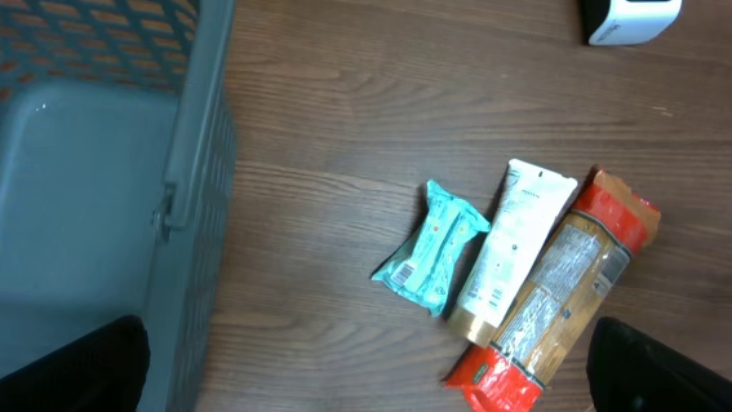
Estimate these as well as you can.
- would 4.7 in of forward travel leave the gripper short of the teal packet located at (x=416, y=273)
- Yes.
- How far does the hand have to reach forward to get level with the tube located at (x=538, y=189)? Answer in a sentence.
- In the pointing direction, the distance still to close between the jaws and the tube located at (x=538, y=189) is 34.9 cm.
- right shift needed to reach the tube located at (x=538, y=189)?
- Yes.
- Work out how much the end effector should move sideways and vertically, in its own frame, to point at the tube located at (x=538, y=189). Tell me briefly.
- It's 19.6 cm right and 13.1 cm down.
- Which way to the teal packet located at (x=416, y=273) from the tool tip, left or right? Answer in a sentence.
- To center on the teal packet located at (x=416, y=273), the arm must translate right.
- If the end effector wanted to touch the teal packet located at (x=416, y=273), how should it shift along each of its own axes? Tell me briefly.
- You'd move 5.6 cm right, 19.8 cm down and 28.5 cm forward.
